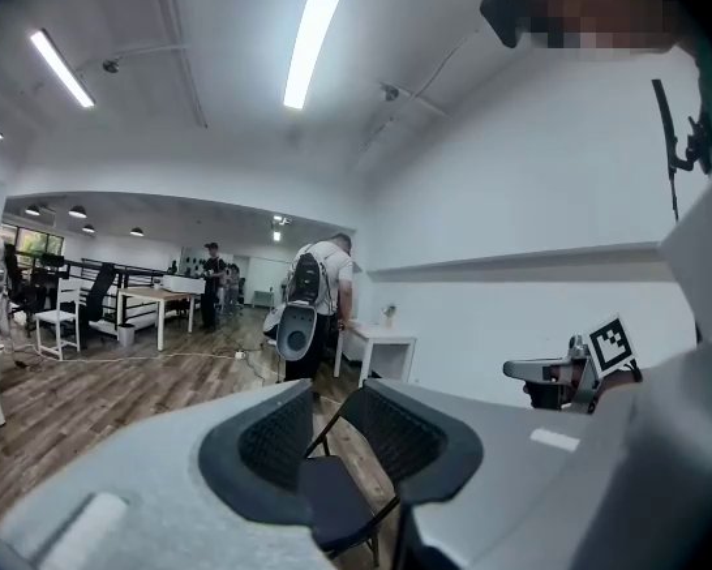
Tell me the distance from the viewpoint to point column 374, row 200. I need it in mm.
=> 3071 millimetres
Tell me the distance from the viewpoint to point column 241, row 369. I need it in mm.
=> 2139 millimetres
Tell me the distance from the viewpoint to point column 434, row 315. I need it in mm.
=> 1867 millimetres
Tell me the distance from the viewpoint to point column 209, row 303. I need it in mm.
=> 3290 millimetres
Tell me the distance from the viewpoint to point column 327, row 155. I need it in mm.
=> 2949 millimetres
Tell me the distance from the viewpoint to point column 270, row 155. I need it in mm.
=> 2582 millimetres
